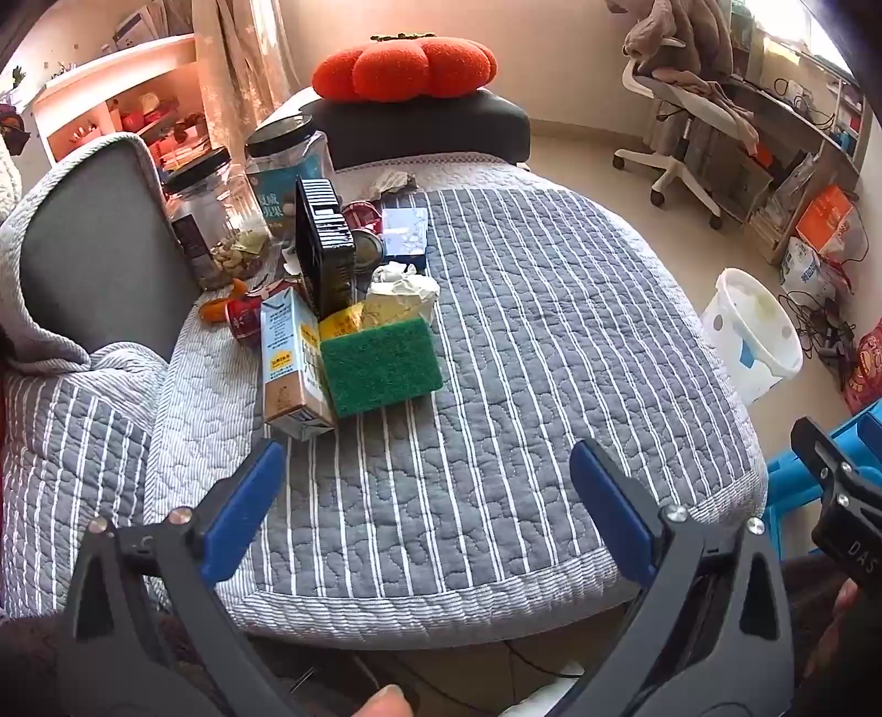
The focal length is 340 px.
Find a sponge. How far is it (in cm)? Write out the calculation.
Position in the image: (387, 364)
Edge pixels: (327, 380), (434, 351)
Apparent size = sqrt((434 - 327)**2 + (380 - 351)**2) = 111 px
Actual size ~ 8.5 cm
Depth = focal length * actual size / apparent size = 340 * 8.5 / 111 = 26.0 cm
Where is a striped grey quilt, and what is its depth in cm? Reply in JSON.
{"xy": [433, 521], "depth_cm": 22.5}
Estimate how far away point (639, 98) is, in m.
1.179
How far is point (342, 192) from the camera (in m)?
0.493
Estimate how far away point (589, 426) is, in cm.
26.3
